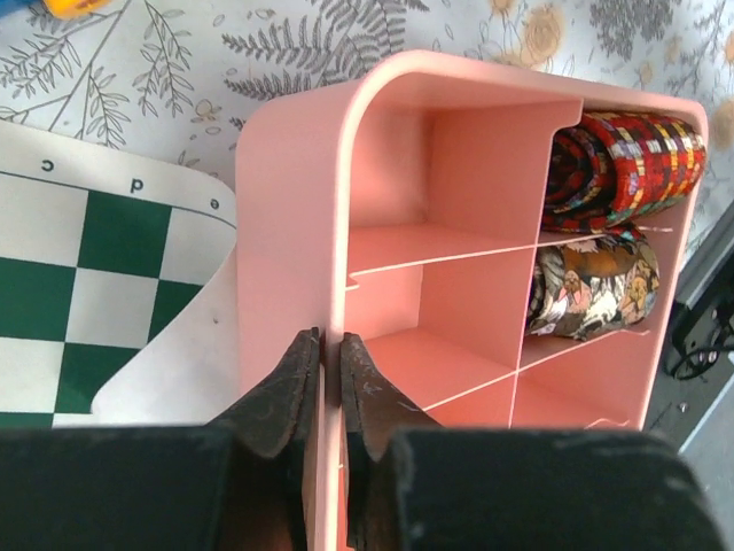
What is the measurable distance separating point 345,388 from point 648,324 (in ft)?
0.782

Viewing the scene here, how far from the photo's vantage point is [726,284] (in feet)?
1.438

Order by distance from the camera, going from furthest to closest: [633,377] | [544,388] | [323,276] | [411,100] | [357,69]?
1. [544,388]
2. [633,377]
3. [357,69]
4. [411,100]
5. [323,276]

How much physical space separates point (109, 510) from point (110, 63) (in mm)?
232

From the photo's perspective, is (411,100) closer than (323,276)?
No

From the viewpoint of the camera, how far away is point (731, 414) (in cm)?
51.0

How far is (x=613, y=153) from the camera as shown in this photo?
21.1cm

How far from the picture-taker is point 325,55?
25.2 cm

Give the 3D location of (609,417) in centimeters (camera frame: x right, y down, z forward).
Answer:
(14.4, 8.4, 30.0)

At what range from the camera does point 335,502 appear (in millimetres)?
148

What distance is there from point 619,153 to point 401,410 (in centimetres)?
17.4

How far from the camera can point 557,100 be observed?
0.191 m

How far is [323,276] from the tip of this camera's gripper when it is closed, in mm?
24

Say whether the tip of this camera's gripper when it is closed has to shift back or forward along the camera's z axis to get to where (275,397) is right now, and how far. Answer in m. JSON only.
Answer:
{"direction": "back", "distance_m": 0.058}

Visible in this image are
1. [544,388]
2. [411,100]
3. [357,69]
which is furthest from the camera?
[544,388]

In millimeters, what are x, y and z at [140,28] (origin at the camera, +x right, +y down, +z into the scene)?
(-101, -110, 213)

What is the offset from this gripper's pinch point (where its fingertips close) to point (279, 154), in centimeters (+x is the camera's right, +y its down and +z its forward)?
(-1.6, -5.8, 0.2)

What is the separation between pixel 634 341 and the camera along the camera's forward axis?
11.18 inches

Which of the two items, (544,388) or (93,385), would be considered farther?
(544,388)

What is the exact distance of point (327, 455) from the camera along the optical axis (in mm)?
136

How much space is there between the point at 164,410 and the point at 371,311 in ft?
0.387

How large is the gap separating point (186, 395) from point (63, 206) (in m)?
0.109

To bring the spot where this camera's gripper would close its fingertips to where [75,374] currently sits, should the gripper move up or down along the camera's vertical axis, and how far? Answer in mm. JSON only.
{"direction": "down", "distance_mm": 28}

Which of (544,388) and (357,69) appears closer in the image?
(357,69)

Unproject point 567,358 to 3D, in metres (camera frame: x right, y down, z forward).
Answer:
(0.124, 0.052, 0.313)

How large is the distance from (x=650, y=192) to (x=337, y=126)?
163 millimetres

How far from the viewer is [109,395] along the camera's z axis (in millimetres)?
239
